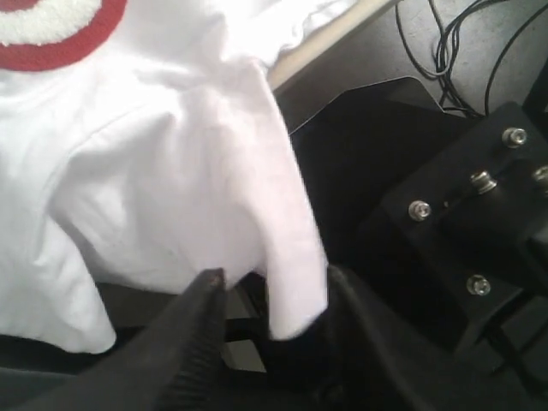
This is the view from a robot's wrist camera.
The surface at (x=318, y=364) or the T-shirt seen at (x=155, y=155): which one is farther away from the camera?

It would be the surface at (x=318, y=364).

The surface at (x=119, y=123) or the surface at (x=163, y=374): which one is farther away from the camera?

It would be the surface at (x=119, y=123).

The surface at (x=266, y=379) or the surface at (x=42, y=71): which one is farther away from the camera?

It would be the surface at (x=266, y=379).

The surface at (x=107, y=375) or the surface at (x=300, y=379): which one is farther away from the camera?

It would be the surface at (x=300, y=379).

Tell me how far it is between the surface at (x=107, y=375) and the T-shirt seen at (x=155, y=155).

Approximately 14.3 cm.

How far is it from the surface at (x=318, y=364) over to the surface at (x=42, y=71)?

That's roughly 24.0 cm.

